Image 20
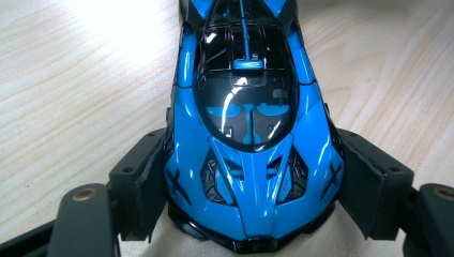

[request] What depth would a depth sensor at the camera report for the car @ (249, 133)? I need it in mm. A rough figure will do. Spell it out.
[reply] Eighty millimetres.
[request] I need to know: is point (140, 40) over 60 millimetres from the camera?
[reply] Yes.
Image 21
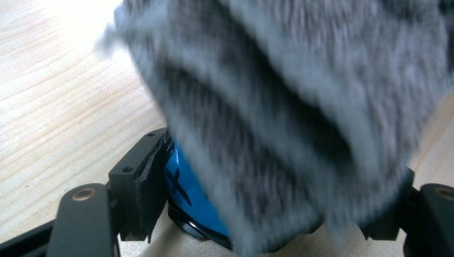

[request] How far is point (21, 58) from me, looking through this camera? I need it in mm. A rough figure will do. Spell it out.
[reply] One hundred forty-two millimetres.
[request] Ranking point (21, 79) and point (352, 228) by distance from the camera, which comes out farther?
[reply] Point (21, 79).
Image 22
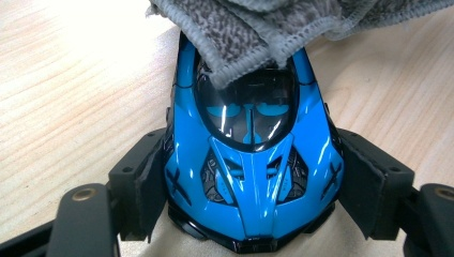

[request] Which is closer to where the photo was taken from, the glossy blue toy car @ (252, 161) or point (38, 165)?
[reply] The glossy blue toy car @ (252, 161).
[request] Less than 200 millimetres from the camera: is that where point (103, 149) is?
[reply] Yes.
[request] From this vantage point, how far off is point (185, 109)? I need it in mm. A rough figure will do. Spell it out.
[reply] Eighty-four millimetres.
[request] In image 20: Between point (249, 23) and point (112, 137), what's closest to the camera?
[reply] Point (249, 23).
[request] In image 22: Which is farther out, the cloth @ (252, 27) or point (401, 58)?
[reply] Point (401, 58).
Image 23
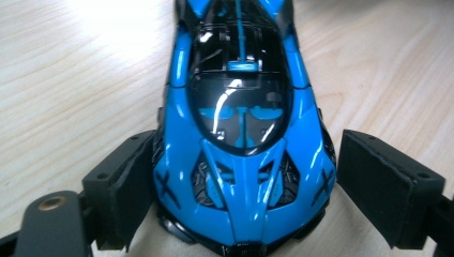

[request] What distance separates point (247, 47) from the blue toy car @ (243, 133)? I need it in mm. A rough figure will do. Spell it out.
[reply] Thirty-three millimetres.
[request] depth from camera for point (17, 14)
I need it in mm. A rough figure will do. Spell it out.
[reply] One hundred fifty-one millimetres.
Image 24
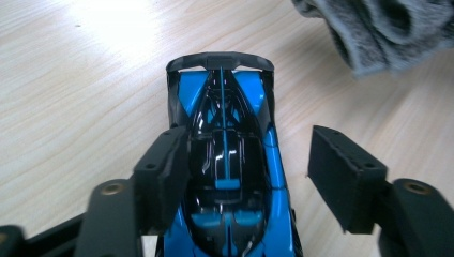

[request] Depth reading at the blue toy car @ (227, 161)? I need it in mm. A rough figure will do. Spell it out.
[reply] One hundred eighteen millimetres.
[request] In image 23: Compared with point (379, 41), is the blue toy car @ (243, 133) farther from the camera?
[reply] No.
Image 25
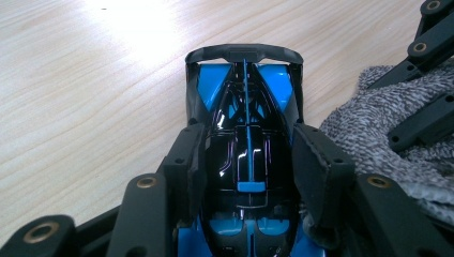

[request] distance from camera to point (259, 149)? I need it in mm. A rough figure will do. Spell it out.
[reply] Ninety-seven millimetres.
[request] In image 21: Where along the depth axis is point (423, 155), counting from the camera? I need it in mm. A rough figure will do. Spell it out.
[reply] One hundred fourteen millimetres.
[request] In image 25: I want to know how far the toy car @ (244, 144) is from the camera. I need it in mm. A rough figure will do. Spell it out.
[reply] Ninety-seven millimetres.
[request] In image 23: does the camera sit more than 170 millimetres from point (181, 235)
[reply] No.
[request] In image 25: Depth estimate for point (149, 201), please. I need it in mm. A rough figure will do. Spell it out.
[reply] Sixty millimetres.
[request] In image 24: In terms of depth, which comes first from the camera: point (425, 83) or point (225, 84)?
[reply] Point (225, 84).
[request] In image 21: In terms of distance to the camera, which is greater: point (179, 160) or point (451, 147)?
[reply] Point (451, 147).
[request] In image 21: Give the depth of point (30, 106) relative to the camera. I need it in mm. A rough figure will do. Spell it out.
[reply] One hundred twenty-five millimetres.
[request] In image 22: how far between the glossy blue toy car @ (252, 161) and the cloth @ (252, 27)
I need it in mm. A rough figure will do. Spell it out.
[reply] Forty-five millimetres.
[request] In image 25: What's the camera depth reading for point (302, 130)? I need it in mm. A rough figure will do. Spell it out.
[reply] Ninety millimetres.
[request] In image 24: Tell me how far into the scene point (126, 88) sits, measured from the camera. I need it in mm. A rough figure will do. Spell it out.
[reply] One hundred seventy-seven millimetres.
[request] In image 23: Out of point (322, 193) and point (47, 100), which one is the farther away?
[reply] Point (47, 100).
